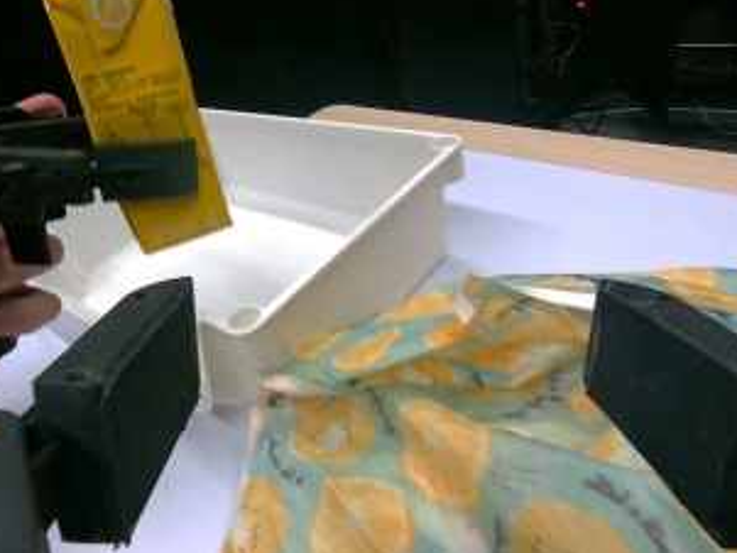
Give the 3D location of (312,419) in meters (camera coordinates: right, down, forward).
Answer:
(-0.029, 0.072, 0.268)

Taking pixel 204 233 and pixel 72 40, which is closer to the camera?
pixel 72 40

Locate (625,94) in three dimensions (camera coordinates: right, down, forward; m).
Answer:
(0.876, -0.624, 1.847)

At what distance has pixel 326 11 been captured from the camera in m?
1.461

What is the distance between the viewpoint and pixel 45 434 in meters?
0.063

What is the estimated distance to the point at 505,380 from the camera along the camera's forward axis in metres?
0.258

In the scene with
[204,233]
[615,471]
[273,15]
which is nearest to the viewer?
[615,471]

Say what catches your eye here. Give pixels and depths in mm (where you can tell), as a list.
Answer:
- tray [366,211]
- bag [439,395]: 247 mm
- carton [130,101]: 203 mm

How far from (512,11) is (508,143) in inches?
46.19

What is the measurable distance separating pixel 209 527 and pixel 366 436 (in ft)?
0.282

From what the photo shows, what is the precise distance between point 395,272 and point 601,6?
1946 millimetres

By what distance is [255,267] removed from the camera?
1.333 feet

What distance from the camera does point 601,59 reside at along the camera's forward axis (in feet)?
6.329

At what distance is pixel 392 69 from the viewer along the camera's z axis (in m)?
1.631

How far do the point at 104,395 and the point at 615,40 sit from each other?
212.1cm

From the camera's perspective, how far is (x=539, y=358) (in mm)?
257

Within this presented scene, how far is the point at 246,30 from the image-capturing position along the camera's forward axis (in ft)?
4.640

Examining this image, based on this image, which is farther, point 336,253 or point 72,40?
point 336,253
